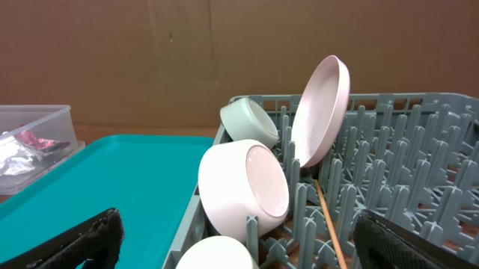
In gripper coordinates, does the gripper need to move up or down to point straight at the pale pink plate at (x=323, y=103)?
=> down
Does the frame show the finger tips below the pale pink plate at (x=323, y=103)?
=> yes
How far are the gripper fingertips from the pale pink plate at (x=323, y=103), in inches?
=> around 14.0in
